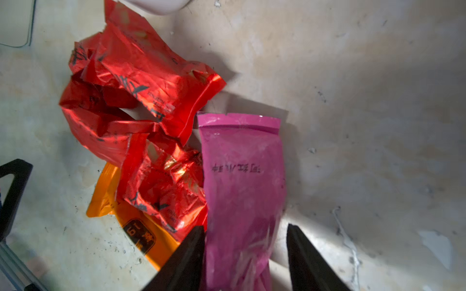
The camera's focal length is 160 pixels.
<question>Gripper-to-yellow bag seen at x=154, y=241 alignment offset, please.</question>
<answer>You'd go 7.2 cm to the left and 4.4 cm down.</answer>
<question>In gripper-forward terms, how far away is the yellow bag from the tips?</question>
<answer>Approx. 2.5 cm.</answer>
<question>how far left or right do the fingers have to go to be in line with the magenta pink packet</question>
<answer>My estimate is 0.3 cm to the right.</answer>
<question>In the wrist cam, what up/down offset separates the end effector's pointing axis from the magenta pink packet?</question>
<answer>Nudge it 3.0 cm up.</answer>
